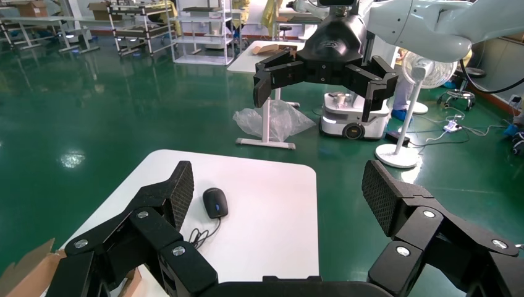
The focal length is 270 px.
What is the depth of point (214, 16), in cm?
356.3
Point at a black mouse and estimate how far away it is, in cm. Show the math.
Location: (215, 202)
Opposite edges: (204, 205), (226, 200)
Apparent span = √((226 - 204)² + (205 - 200)²) = 23 px
Real span ≈ 5.2 cm
Depth = focal length · real span / apparent span = 270 · 5.2 / 23 = 61.0 cm
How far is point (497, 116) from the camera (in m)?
2.275
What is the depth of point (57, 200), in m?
1.406
